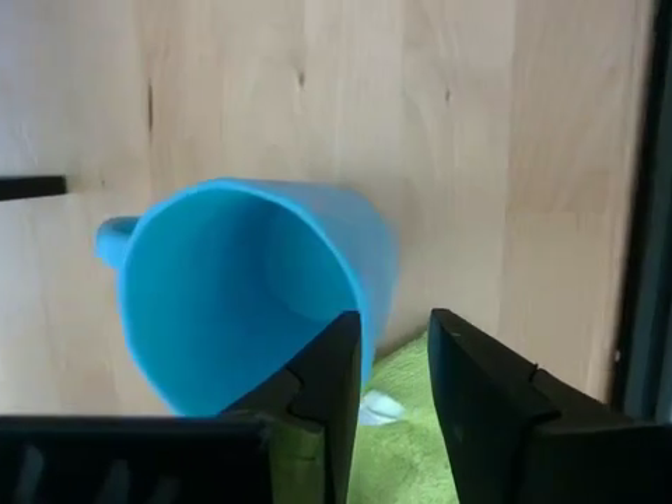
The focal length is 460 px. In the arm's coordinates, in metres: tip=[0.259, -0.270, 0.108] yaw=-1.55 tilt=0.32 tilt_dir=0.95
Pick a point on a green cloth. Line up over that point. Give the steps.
Green cloth: at (399, 462)
Spot straight below the gripper: (435, 256)
Gap right in the picture ≈ -0.014 m
Gap up in the picture ≈ -0.104 m
Picture right, in the arm's axes = (cos(yaw), sin(yaw)) = (cos(-1.55), sin(-1.55)) = (0.021, -1.000)
Picture up, in the arm's axes = (-sin(yaw), cos(yaw)) = (1.000, 0.021)
Move = gap right × picture right + gap up × picture up = -0.014 × (0.021, -1.000) + (-0.104) × (1.000, 0.021) = (-0.104, 0.012) m
Target = tip + move = (0.259, -0.270) + (-0.104, 0.012) = (0.155, -0.258) m
Length of the move = √((-0.104)² + 0.012²) = 0.105 m
Already lined up (within 0.02 m)? 0.105 ≥ 0.02, so no
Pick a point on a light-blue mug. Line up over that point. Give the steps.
Light-blue mug: at (251, 258)
Spot straight below the gripper: (435, 256)
Gap right in the picture ≈ -0.086 m
Gap up in the picture ≈ 0.000 m
Picture right, in the arm's axes = (cos(yaw), sin(yaw)) = (cos(-1.55), sin(-1.55)) = (0.021, -1.000)
Picture up, in the arm's axes = (-sin(yaw), cos(yaw)) = (1.000, 0.021)
Move = gap right × picture right + gap up × picture up = -0.086 × (0.021, -1.000) + 0.000 × (1.000, 0.021) = (-0.002, 0.086) m
Target = tip + move = (0.259, -0.270) + (-0.002, 0.086) = (0.257, -0.184) m
Length of the move = √((-0.002)² + 0.086²) = 0.086 m
Already lined up (within 0.02 m)? 0.086 ≥ 0.02, so no
